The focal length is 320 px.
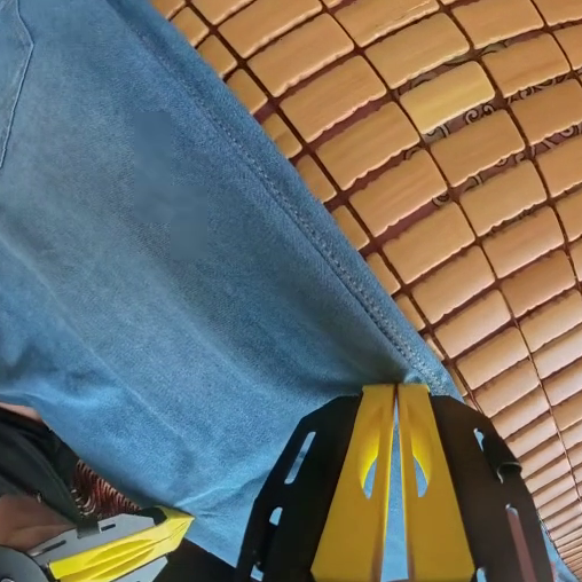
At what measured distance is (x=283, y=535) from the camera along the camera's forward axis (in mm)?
57

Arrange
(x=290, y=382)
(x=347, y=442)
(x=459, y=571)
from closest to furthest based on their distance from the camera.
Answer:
1. (x=459, y=571)
2. (x=347, y=442)
3. (x=290, y=382)

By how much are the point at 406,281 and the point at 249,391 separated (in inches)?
3.08

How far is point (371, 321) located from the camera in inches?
4.43

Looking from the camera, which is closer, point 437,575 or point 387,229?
point 437,575

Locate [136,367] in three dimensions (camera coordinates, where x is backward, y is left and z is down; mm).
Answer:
(-143, 73, 30)

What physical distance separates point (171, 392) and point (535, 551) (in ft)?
0.492

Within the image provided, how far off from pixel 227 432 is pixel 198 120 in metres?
0.127

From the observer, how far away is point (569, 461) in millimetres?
115

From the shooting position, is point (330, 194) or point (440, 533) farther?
point (330, 194)

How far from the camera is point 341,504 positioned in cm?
6.2

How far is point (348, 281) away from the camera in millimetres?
111

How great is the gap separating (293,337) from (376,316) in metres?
0.032

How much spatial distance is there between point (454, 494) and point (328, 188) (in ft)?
0.329

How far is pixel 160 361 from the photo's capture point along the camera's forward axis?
0.139m

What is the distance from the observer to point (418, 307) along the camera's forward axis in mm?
114

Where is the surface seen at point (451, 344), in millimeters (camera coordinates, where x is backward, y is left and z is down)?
(-116, -64, 20)

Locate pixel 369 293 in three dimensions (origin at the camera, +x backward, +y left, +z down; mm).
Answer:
(-110, -27, 1)

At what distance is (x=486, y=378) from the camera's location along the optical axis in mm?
116

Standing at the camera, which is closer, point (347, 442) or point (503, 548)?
point (503, 548)

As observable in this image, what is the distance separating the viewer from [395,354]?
11.4 cm

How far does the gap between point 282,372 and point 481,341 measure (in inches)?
3.27

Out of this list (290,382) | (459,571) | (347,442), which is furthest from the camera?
(290,382)
